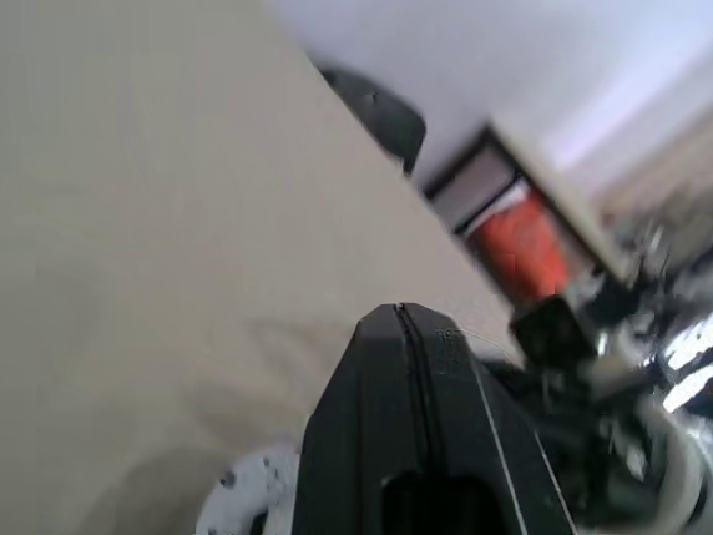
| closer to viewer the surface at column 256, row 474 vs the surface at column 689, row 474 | the surface at column 256, row 474 |
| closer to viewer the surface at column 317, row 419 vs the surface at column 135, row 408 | the surface at column 317, row 419 |
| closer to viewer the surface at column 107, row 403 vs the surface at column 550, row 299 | the surface at column 107, row 403 |
